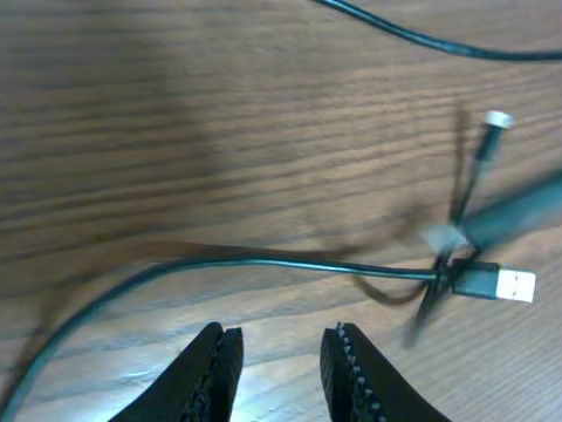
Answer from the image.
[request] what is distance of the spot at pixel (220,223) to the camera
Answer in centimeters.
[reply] 15.5 cm
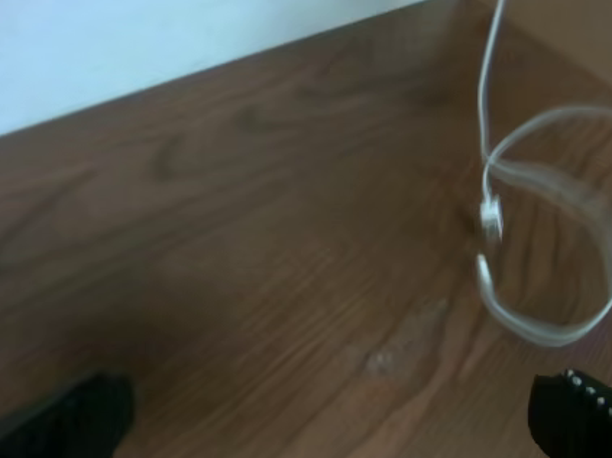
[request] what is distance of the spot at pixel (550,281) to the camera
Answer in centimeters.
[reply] 36.9 cm
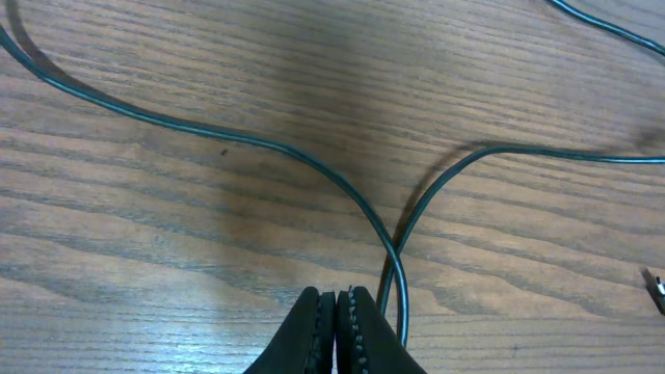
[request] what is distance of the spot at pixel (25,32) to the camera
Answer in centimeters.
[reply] 15.0 cm
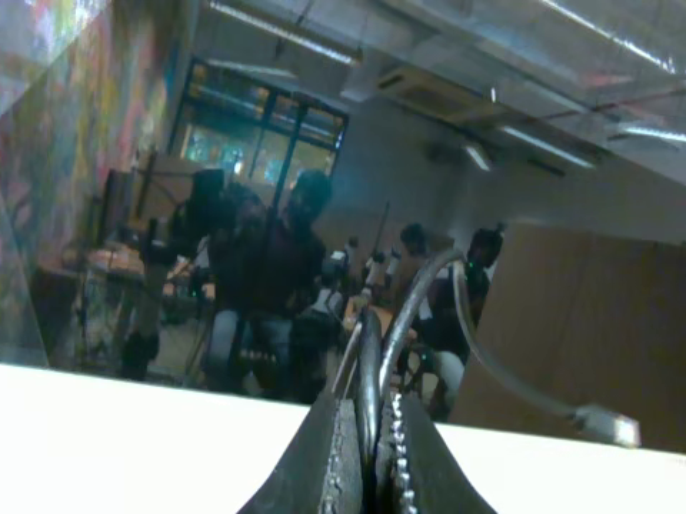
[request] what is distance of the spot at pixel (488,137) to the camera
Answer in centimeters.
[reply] 68.1 cm
